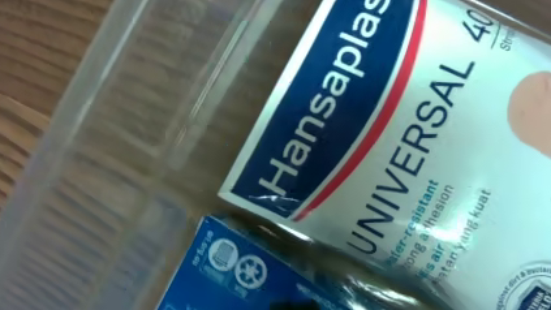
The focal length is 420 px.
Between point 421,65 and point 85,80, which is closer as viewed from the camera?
point 421,65

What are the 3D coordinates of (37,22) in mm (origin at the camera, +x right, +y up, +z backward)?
(-95, 53, -172)

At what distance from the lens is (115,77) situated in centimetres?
16.6

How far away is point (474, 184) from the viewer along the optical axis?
10.1 centimetres

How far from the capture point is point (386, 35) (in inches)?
4.24

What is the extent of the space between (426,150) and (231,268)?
6.1cm

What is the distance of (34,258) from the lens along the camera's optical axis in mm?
165

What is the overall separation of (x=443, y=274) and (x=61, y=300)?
14.0 cm

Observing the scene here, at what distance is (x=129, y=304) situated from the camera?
159 millimetres

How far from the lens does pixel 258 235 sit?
12.0 centimetres

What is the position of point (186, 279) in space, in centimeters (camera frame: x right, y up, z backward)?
(-2.5, -3.5, -11.9)

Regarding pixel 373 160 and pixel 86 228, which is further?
pixel 86 228

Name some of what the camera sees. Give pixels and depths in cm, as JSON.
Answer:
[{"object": "Hansaplast box", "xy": [460, 185], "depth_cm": 10.2}]

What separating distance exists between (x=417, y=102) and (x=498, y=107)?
1.9 cm

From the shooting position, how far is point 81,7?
0.170m

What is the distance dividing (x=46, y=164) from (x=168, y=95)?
0.183ft

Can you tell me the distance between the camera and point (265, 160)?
0.111 metres
